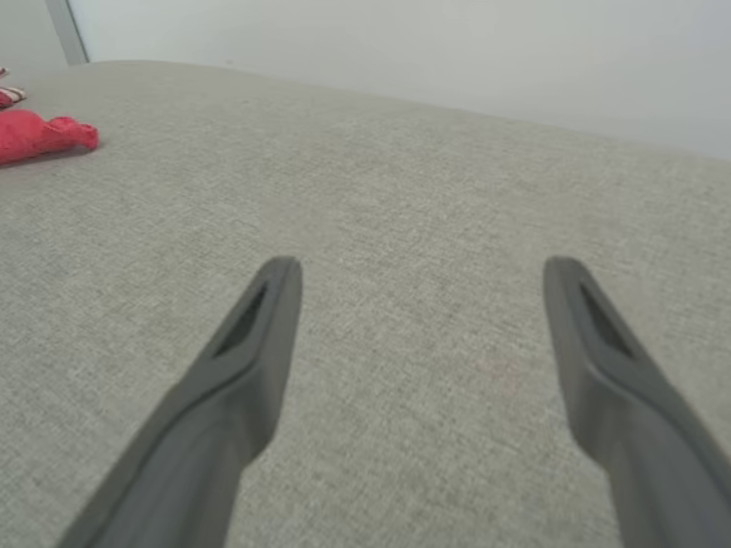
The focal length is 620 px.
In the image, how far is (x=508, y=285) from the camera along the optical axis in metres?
0.22

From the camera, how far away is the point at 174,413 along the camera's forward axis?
0.262ft

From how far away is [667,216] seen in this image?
9.89 inches

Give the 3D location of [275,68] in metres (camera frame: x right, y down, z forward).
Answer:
(-0.104, -0.240, 0.708)

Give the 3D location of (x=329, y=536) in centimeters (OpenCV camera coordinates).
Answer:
(-0.9, 6.3, 15.2)

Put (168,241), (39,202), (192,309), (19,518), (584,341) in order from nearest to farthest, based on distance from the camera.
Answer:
(584,341), (19,518), (192,309), (168,241), (39,202)

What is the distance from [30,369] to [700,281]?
233 mm

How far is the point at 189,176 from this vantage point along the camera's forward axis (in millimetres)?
319

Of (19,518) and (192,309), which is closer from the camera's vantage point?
(19,518)

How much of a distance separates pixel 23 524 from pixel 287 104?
12.48 inches

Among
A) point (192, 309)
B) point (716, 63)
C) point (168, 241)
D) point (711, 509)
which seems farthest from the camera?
point (716, 63)

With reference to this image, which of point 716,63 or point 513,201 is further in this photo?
point 716,63

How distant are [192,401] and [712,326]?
17.5 cm

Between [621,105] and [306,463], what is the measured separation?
42.6cm

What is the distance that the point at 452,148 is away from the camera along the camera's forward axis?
332 millimetres

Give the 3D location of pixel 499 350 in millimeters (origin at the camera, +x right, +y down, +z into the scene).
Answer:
(43, 24, 194)

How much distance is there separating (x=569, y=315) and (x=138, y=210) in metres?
0.25

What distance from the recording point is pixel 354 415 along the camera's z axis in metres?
0.18

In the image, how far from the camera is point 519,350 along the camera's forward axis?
0.19 meters

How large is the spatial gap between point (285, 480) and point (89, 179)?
9.00 inches

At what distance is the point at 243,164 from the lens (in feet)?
1.06

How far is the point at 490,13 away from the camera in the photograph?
0.51 metres

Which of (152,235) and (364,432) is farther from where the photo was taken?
(152,235)
